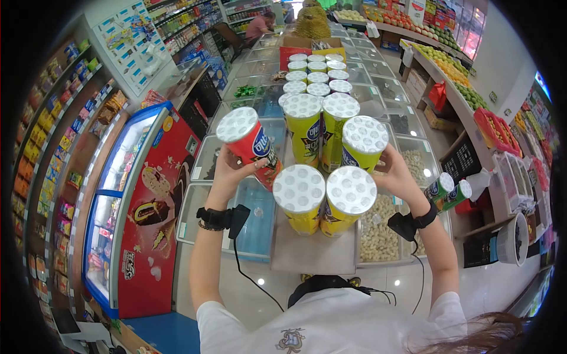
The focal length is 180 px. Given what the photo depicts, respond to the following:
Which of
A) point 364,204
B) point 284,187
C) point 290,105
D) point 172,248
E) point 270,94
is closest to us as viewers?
point 364,204

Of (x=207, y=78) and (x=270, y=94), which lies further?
(x=207, y=78)

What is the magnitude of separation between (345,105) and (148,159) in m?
1.393

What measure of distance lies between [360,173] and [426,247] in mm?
229

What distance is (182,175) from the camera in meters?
1.488

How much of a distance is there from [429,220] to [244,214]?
0.361 m

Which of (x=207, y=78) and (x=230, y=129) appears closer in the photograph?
(x=230, y=129)

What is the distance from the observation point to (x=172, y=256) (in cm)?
128.4

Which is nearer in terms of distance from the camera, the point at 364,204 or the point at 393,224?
the point at 364,204

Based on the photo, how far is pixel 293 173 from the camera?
0.255 metres

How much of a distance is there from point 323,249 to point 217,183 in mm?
276

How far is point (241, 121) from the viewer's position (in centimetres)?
25.6

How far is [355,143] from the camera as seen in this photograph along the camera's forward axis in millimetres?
238

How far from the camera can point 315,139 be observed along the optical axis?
14.47 inches

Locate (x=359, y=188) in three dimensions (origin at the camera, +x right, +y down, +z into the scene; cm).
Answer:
(9.8, -0.3, 23.3)

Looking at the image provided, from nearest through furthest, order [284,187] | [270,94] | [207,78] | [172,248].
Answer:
[284,187], [270,94], [172,248], [207,78]

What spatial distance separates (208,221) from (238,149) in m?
0.145

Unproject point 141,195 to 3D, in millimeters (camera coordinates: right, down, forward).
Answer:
(-1060, 36, 1006)

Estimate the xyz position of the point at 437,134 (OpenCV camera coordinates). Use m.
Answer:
(1.978, -0.744, 1.682)

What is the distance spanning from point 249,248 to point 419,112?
2.497m

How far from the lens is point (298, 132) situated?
34.5 cm

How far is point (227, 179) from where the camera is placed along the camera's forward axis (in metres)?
0.309

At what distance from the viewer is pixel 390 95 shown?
3.348 ft
